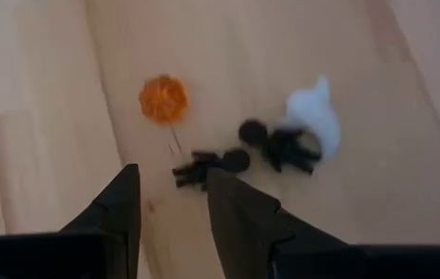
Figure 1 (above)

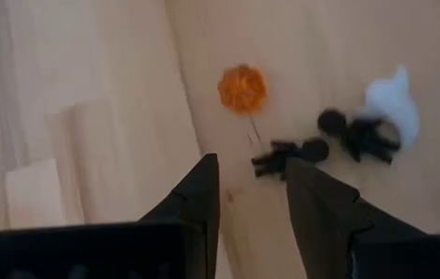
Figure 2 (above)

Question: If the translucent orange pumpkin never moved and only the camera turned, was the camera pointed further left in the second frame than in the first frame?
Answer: Yes.

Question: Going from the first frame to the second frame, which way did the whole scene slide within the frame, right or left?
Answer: Right.

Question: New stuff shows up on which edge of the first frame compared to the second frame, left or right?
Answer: Right.

